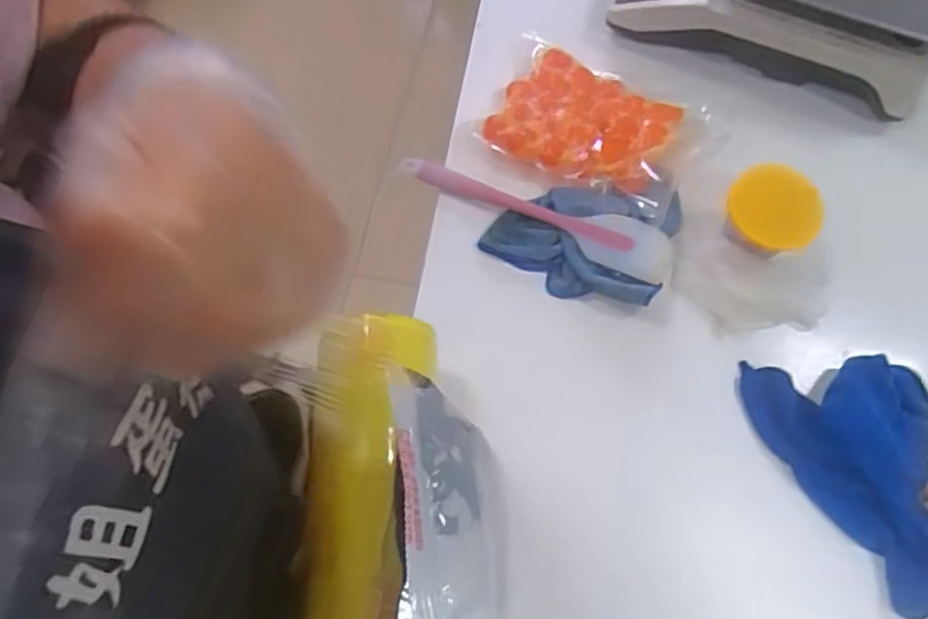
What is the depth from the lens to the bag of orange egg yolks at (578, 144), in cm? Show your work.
Edge pixels: (496, 100), (677, 186)
True span parallel to the image plane ≈ 18.6 cm
Span in pixels = sqrt((677 - 496)^2 + (186 - 100)^2) = 200 px
Focal length ≈ 660 px
Distance from the camera = focal length * true span / span in pixels = 660 * 18.6 / 200 = 61.4 cm
